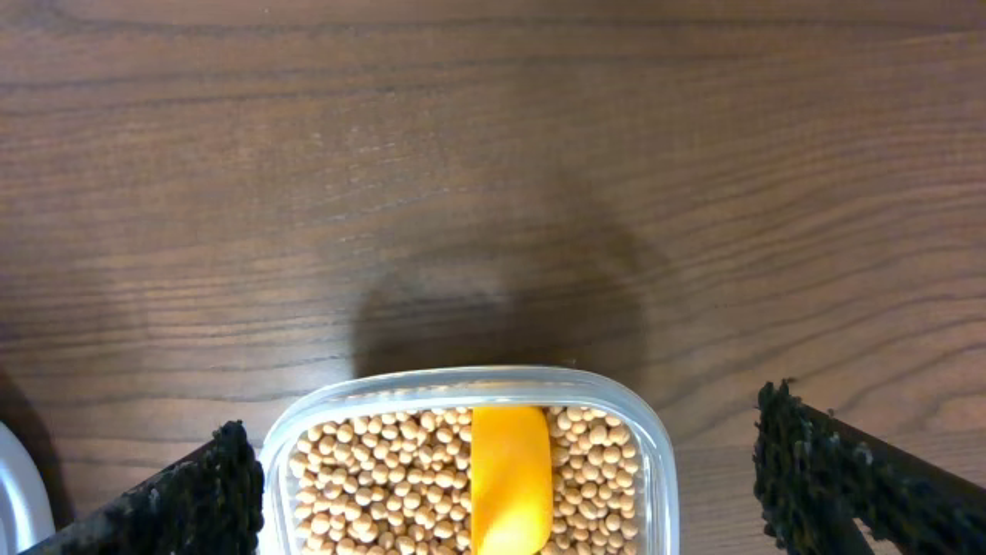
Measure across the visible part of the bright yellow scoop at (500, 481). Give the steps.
Physical size ≈ 3.0 cm
Edges: (472, 481), (550, 481)
Size in the image = 550 - 472 = 78 px
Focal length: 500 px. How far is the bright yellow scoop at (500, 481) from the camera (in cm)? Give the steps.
Depth = focal length × physical size / size in the image = 500 × 3.0 / 78 = 19.2 cm
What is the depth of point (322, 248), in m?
0.247
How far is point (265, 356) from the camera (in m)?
0.257
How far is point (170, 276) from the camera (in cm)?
25.1
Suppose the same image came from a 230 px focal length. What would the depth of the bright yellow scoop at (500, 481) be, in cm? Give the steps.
Depth = focal length × physical size / size in the image = 230 × 3.0 / 78 = 8.8 cm
